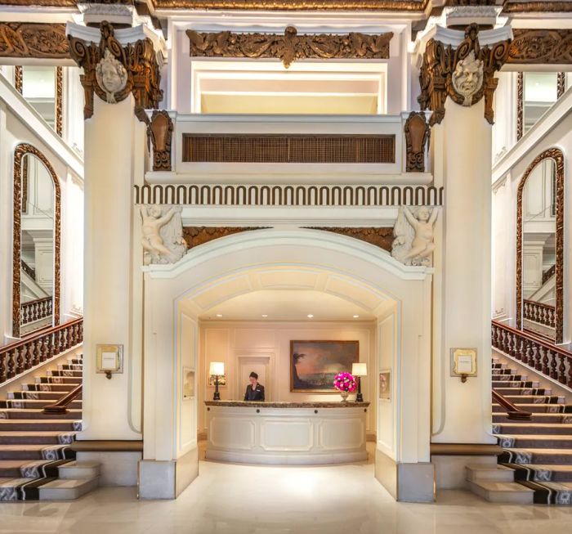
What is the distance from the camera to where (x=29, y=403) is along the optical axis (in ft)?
32.1

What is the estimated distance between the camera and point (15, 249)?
464 inches

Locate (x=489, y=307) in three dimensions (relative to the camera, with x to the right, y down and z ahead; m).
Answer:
(2.51, 0.49, 7.61)

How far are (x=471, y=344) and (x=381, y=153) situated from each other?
262cm

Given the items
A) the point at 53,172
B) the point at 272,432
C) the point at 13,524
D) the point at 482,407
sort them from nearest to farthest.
1. the point at 13,524
2. the point at 482,407
3. the point at 272,432
4. the point at 53,172

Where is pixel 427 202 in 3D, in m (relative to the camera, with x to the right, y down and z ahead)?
(1.74, -0.79, 7.60)

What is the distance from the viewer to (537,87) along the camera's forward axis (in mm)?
17125

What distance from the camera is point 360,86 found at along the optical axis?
912cm

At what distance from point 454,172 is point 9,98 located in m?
8.33

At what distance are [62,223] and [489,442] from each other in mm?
10457

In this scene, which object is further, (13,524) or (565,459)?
(565,459)

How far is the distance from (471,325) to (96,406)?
465cm

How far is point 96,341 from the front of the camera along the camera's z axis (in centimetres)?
753

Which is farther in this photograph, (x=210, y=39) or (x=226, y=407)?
(x=226, y=407)

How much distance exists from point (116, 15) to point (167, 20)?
0.79 metres

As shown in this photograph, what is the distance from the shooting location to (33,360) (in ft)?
36.9

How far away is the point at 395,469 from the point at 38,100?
50.3ft

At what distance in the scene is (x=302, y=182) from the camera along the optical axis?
25.3 ft

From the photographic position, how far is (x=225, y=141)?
7875 mm

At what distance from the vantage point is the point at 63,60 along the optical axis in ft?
27.5

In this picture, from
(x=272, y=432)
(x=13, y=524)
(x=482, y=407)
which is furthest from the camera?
(x=272, y=432)

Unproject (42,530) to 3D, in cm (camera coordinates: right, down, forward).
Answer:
(-225, 242, 570)

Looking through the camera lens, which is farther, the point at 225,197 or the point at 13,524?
the point at 225,197
